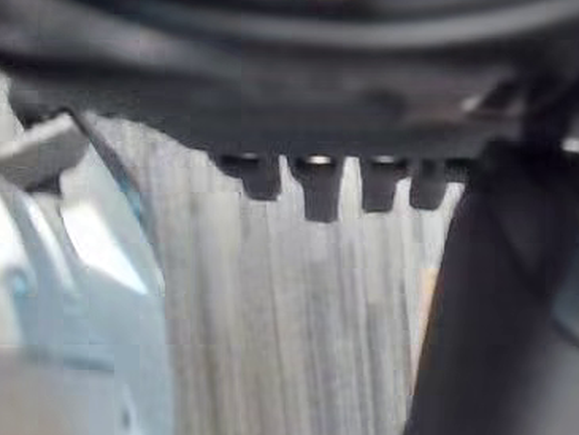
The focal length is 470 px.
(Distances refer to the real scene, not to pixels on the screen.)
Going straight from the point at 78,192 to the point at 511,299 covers 5.5 in.
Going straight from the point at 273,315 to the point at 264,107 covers 22.4 in.
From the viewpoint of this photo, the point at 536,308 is 1.9 in away.
